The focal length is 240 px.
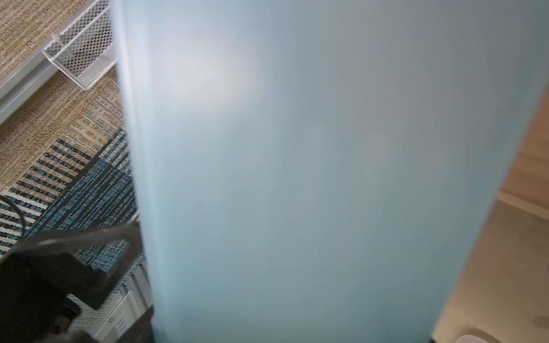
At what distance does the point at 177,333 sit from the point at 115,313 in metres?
0.678

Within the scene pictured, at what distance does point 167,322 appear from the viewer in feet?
0.214

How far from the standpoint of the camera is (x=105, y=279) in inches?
6.89

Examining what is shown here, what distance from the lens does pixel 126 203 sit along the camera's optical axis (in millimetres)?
546

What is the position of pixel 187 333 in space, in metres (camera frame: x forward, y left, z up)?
(0.064, 0.023, -0.040)

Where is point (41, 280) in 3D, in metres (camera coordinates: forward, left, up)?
(0.154, 0.149, -0.065)

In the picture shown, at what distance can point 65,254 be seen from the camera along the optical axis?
6.23 inches

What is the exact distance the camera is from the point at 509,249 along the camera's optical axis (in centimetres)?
32.4

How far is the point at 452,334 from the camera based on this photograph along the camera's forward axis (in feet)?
1.011

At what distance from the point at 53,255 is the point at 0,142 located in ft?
1.234

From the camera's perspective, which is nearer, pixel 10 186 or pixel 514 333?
pixel 514 333

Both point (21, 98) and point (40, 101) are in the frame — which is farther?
point (40, 101)

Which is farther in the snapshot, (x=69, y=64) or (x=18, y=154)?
(x=18, y=154)

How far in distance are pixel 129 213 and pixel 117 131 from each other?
0.599ft

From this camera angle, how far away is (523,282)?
0.995 feet

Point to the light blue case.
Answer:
(326, 182)

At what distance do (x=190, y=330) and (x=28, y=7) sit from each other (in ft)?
1.666

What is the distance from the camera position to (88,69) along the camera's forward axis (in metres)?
0.381
